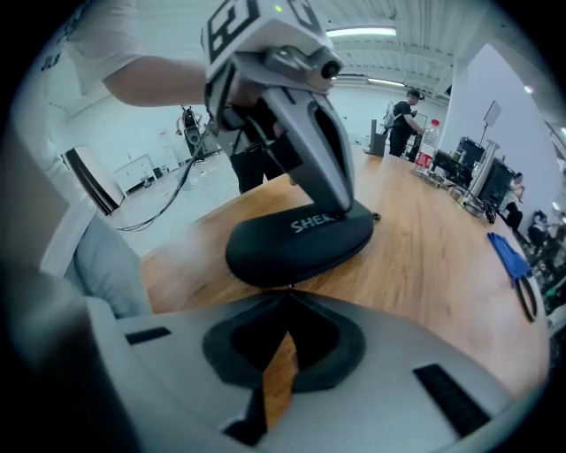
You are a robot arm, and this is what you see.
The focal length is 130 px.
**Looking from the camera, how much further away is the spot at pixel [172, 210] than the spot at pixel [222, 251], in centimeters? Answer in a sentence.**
Along the optical axis, the spot at pixel [172, 210] is offset behind the spot at pixel [222, 251] by 158.4 centimeters.

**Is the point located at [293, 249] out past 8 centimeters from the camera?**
yes

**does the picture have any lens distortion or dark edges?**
yes, fisheye distortion with dark corners

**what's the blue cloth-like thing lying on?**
the wooden table

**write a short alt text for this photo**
a wide-angle view of a hand-held gripper touching a dark zip case on a wooden table in a busy white workspace.

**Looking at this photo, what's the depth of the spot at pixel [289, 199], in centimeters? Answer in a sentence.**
The range from the camera to the spot at pixel [289, 199] is 23.0 centimeters.

